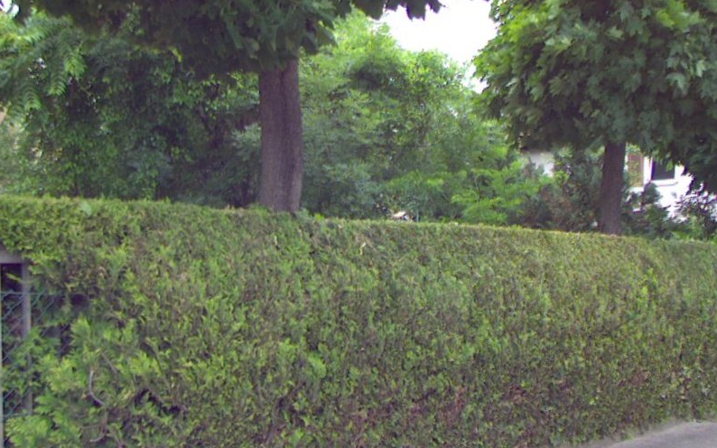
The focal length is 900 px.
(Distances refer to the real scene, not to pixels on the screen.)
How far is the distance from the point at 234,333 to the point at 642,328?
429 cm

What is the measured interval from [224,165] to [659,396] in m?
7.27

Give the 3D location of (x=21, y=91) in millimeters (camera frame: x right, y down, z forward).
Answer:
(-4471, -1700, 11464)

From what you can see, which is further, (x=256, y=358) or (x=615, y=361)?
(x=615, y=361)

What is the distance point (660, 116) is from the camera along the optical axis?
7.65 metres

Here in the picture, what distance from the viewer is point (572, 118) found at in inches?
319

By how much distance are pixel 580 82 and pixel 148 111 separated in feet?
24.3

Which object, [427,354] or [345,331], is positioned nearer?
[345,331]

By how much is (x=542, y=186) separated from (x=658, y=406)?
6.03 m

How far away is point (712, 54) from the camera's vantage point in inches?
298

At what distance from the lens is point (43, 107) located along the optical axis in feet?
38.3

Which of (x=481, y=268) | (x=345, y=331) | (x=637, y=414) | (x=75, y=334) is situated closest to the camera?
(x=75, y=334)

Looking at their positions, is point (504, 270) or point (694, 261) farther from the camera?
point (694, 261)

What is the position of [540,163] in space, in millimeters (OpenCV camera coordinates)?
(2699, -867, 14301)

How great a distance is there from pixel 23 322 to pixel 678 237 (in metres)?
7.95

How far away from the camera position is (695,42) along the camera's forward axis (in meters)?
7.40

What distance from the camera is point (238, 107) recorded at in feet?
40.6

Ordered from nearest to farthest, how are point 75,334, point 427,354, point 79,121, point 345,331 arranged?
1. point 75,334
2. point 345,331
3. point 427,354
4. point 79,121

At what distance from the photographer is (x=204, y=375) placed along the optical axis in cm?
389

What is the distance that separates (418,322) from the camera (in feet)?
17.0

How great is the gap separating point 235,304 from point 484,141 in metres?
10.1

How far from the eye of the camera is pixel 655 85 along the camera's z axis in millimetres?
7534

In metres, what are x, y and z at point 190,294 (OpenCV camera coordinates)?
(-0.74, 0.30, 3.87)
